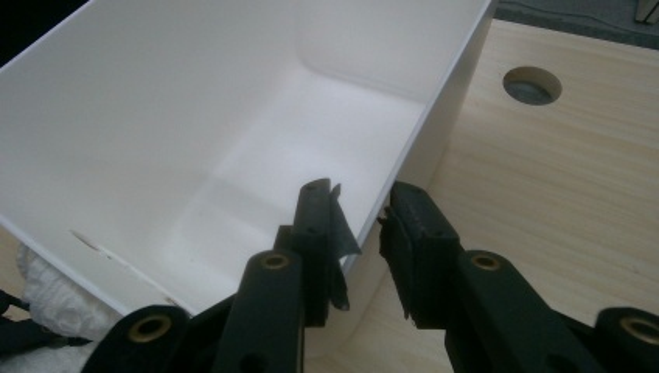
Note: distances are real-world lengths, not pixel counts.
Going straight from pixel (409, 92) to pixel (602, 19) covers 136.3 cm.
Pixel (409, 92) is at a depth of 30.1 cm.
Given pixel (146, 41) and pixel (282, 191), the farther one from the lens is pixel (282, 191).
The camera sees pixel (123, 218) at a depth of 23.0 cm.
The depth of pixel (319, 226) is 7.8 cm.
